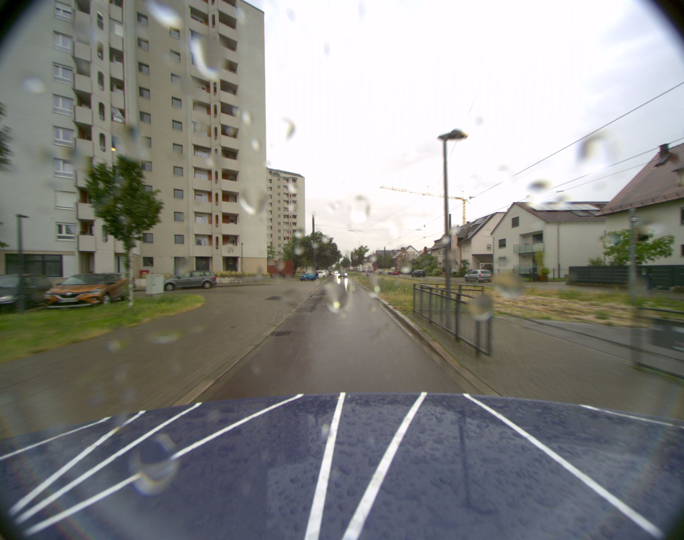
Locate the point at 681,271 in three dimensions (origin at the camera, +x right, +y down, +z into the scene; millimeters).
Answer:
(19925, -36, 14164)

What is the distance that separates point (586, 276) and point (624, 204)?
7920 mm

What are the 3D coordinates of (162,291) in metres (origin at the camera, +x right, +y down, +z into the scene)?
(-9.59, 1.00, 12.72)

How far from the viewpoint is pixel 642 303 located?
941 cm

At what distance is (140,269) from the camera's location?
2599 centimetres

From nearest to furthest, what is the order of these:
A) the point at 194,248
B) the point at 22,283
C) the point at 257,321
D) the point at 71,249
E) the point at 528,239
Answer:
1. the point at 257,321
2. the point at 22,283
3. the point at 71,249
4. the point at 194,248
5. the point at 528,239

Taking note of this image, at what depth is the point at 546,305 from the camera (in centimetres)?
1042

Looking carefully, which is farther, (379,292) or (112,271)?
(112,271)

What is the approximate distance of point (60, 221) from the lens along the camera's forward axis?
19.9 meters

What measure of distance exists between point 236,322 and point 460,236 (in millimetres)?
49975

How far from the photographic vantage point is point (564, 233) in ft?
97.2

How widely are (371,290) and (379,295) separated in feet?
7.68

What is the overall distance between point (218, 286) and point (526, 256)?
3954cm

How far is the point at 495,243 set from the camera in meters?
39.4

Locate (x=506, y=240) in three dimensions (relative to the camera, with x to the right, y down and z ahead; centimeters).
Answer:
(2515, -504, 3712)

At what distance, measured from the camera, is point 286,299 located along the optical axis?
13.8 m

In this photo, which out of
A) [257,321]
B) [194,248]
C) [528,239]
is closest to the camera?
[257,321]

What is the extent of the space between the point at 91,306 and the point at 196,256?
67.3 ft

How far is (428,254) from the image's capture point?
6291 cm

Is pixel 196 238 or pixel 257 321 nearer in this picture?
pixel 257 321

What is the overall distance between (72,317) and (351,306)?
1005 cm

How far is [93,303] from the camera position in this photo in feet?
30.4

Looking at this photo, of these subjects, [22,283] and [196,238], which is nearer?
[22,283]
